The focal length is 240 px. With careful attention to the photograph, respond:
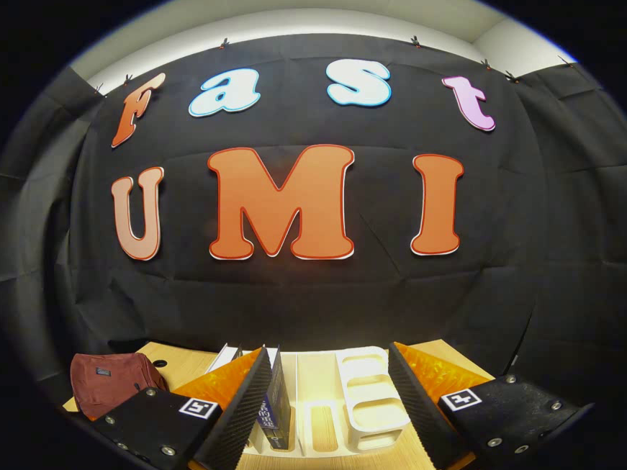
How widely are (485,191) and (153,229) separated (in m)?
0.910

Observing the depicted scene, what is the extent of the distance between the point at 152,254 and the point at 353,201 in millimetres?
552

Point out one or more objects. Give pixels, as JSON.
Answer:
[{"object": "dark book", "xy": [274, 407]}, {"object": "bag", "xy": [106, 382]}, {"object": "rack", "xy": [369, 404]}]

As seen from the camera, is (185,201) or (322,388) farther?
(185,201)

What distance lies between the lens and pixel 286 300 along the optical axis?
0.545m

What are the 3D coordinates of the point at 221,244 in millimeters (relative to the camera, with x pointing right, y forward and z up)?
(-217, 531, -20)

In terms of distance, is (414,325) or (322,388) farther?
(414,325)

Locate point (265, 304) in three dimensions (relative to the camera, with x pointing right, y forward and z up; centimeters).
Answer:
(-11.8, 54.7, -18.8)

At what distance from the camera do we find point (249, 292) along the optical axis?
1.785ft

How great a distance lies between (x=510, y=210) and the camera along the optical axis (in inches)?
20.64

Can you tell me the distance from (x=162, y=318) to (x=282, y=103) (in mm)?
765

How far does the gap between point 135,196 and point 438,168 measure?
82.3 centimetres

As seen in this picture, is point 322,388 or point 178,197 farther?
point 178,197

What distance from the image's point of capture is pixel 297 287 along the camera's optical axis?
542 mm

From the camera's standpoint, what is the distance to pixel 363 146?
51.1 cm

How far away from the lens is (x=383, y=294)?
545mm

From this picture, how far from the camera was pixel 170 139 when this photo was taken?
0.527 m

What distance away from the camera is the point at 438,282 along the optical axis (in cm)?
54.4
